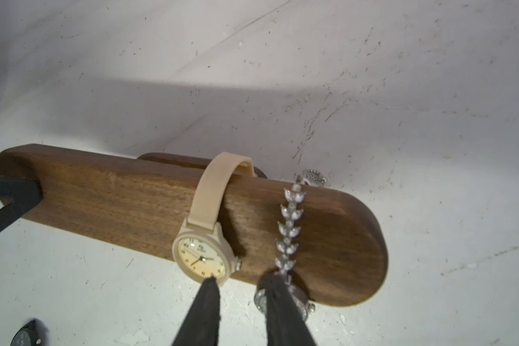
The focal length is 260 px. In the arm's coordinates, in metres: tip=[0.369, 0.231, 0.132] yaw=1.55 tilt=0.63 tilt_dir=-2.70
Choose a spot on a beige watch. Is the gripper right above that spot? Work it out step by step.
Beige watch: at (200, 255)
Where the gripper would land: (261, 262)
Offset right in the picture ≈ -0.029 m
Offset up in the picture ≈ 0.001 m
Picture right, in the arm's axes = (cos(yaw), sin(yaw)) = (cos(1.55), sin(1.55)) = (0.021, 1.000)
Picture up, in the arm's axes = (-sin(yaw), cos(yaw)) = (-1.000, 0.021)
Move = offset right * picture right + offset up * picture up = -0.029 * (0.021, 1.000) + 0.001 * (-1.000, 0.021) = (-0.002, -0.029) m
Goal = tip + move = (0.369, 0.231) + (-0.002, -0.029) = (0.367, 0.202) m
Distance to move = sqrt((-0.002)^2 + (-0.029)^2) = 0.029 m
Lined up (within 0.02 m)? 0.029 >= 0.02, so no
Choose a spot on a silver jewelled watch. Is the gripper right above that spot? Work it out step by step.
Silver jewelled watch: at (289, 233)
Where the gripper would land: (261, 262)
Offset right in the picture ≈ 0.014 m
Offset up in the picture ≈ 0.015 m
Picture right, in the arm's axes = (cos(yaw), sin(yaw)) = (cos(1.55), sin(1.55)) = (0.021, 1.000)
Picture up, in the arm's axes = (-sin(yaw), cos(yaw)) = (-1.000, 0.021)
Move = offset right * picture right + offset up * picture up = 0.014 * (0.021, 1.000) + 0.015 * (-1.000, 0.021) = (-0.015, 0.014) m
Goal = tip + move = (0.369, 0.231) + (-0.015, 0.014) = (0.354, 0.245) m
Distance to move = sqrt((-0.015)^2 + 0.014^2) = 0.021 m
Lined up (within 0.02 m)? 0.021 >= 0.02, so no
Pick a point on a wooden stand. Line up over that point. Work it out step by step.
Wooden stand: at (122, 206)
Where the gripper would land: (261, 262)
Offset right in the picture ≈ -0.082 m
Offset up in the picture ≈ 0.020 m
Picture right, in the arm's axes = (cos(yaw), sin(yaw)) = (cos(1.55), sin(1.55)) = (0.021, 1.000)
Picture up, in the arm's axes = (-sin(yaw), cos(yaw)) = (-1.000, 0.021)
Move = offset right * picture right + offset up * picture up = -0.082 * (0.021, 1.000) + 0.020 * (-1.000, 0.021) = (-0.022, -0.082) m
Goal = tip + move = (0.369, 0.231) + (-0.022, -0.082) = (0.347, 0.149) m
Distance to move = sqrt((-0.022)^2 + (-0.082)^2) = 0.085 m
Lined up already (within 0.02 m)? 0.085 >= 0.02, so no
